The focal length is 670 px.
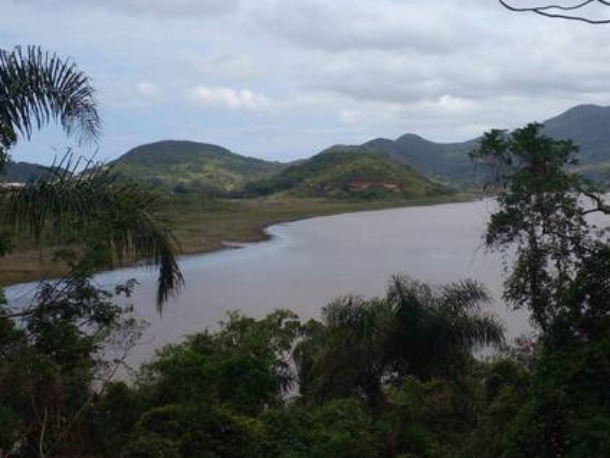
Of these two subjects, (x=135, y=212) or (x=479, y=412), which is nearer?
(x=135, y=212)

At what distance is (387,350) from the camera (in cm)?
1140

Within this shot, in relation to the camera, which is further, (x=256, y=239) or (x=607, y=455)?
(x=256, y=239)

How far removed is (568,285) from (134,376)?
21.2 ft

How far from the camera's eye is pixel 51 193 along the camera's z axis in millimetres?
6225

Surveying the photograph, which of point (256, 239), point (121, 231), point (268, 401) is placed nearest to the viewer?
point (121, 231)

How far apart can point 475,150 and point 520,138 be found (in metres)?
0.82

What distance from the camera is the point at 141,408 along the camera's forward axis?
8973 millimetres

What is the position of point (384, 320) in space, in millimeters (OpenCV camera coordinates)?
(1348, 1536, 11309)

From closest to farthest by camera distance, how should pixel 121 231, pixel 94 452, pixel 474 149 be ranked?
pixel 121 231, pixel 94 452, pixel 474 149

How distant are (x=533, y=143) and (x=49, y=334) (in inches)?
314

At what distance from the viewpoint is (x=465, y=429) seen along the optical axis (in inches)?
415

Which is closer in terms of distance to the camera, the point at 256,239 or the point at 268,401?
the point at 268,401

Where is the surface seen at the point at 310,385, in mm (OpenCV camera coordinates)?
(92, 2778, 12023)

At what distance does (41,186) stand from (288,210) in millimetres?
60373

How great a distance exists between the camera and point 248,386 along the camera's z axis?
9.53 metres

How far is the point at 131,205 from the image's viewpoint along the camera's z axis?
6147 mm

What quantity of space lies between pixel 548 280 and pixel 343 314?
11.1ft

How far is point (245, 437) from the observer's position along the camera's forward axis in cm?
773

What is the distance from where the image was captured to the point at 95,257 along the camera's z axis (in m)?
5.26

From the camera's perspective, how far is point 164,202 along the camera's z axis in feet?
21.7

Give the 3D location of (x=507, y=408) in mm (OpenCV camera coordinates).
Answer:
(2634, 2328, 8763)

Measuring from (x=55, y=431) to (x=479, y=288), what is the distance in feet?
28.2
